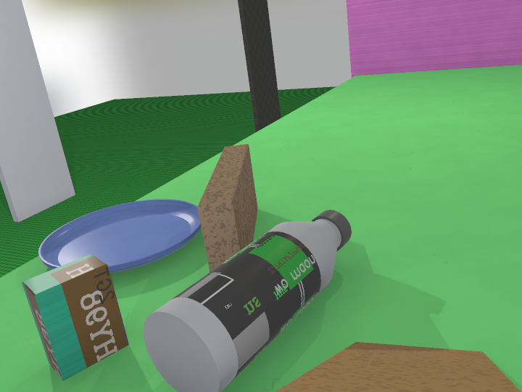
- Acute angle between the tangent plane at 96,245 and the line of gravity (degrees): 90
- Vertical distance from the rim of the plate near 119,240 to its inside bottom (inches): 0.5
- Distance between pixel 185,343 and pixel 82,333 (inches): 3.3
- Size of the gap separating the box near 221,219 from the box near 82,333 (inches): 2.9
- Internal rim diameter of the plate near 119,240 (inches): 5.9
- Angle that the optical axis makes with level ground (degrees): 20
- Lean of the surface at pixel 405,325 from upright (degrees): 90
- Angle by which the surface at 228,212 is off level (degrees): 90
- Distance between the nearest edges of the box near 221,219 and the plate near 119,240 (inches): 0.9
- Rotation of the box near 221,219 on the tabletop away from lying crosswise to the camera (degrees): 87
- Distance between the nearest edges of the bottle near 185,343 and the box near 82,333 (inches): 1.7
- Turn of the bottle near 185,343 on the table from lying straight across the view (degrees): 54
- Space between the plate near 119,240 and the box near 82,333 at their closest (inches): 2.8
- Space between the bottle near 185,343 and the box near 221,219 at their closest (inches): 0.5
